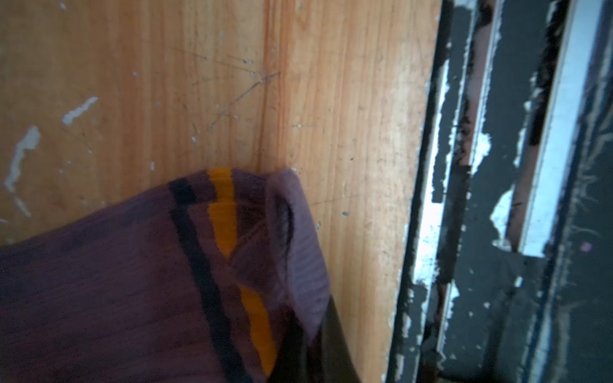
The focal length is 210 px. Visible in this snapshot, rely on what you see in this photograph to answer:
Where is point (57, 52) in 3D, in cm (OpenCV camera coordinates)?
(-10.5, -5.1, 8.9)

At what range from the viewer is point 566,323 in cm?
9.9

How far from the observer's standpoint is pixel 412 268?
0.101 metres

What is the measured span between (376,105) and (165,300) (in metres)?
0.125

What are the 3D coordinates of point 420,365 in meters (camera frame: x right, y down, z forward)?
(0.041, 0.063, 0.080)

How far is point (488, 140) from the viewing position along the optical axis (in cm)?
9.3

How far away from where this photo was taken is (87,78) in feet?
0.295

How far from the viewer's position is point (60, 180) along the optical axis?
9.6 cm

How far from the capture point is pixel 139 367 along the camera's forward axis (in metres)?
0.104

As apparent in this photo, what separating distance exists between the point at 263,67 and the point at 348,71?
3.5 cm

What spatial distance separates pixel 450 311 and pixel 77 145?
0.605 feet

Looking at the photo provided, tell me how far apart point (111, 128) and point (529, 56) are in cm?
17.8

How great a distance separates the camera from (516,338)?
0.341ft

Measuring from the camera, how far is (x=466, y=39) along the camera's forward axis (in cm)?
8.8

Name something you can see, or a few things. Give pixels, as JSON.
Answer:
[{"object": "purple sock", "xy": [116, 281]}]
